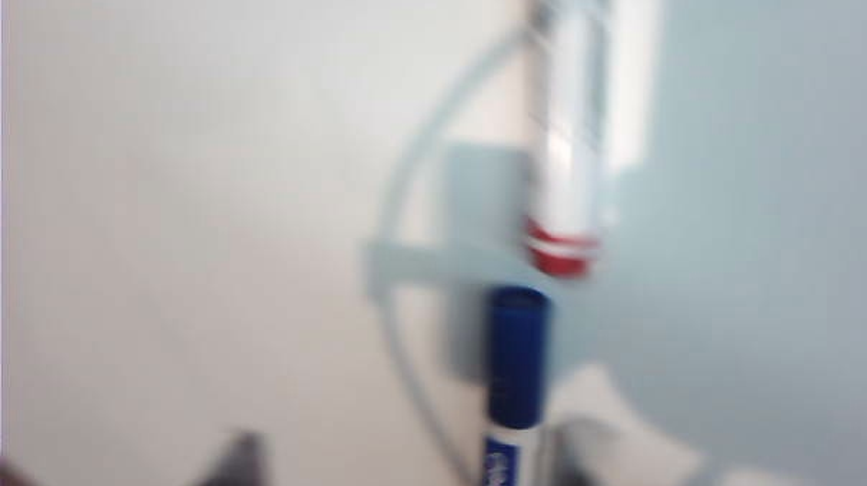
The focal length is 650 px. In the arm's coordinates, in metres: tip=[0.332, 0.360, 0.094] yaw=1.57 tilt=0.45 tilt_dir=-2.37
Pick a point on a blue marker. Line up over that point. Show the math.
Blue marker: pixel (518, 310)
Going straight down, the gripper lands at: (519, 277)
Error right in the picture ≈ 0.002 m
Error up in the picture ≈ -0.005 m
Picture right, in the arm's axes = (cos(yaw), sin(yaw)) = (cos(1.57), sin(1.57)) = (0.001, 1.000)
Picture up, in the arm's axes = (-sin(yaw), cos(yaw)) = (-1.000, 0.001)
Move = error right × picture right + error up × picture up = 0.002 × (0.001, 1.000) + (-0.005) × (-1.000, 0.001) = (0.005, 0.002) m
New position = tip + move = (0.332, 0.360) + (0.005, 0.002) = (0.337, 0.362) m
Distance to move = √(0.005² + 0.002²) = 0.005 m
Lined up to begin with (within 0.02 m)? 0.005 < 0.02, so yes
